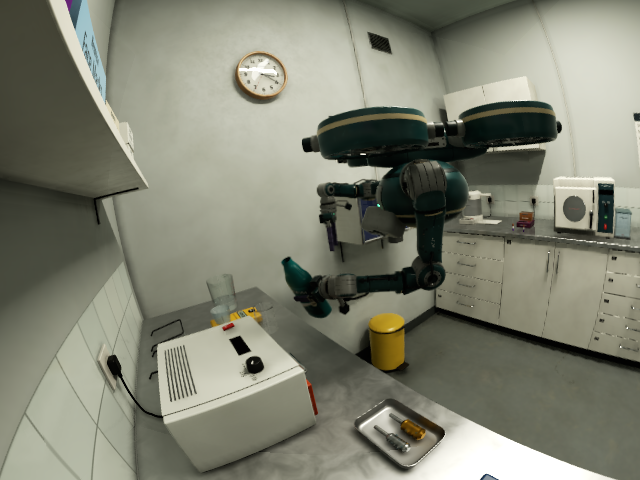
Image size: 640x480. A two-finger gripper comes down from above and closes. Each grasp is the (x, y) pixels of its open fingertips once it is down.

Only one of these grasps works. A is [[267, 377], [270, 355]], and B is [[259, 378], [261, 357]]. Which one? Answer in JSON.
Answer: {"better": "B", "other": "slips"}

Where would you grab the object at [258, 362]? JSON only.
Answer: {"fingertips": [[242, 371], [269, 363]]}

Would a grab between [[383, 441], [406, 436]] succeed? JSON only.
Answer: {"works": false, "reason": "finger_hits_object"}

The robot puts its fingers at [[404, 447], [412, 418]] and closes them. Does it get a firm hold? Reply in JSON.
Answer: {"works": false, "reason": "blocked"}

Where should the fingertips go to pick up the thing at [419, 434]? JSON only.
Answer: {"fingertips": [[404, 438], [426, 432]]}

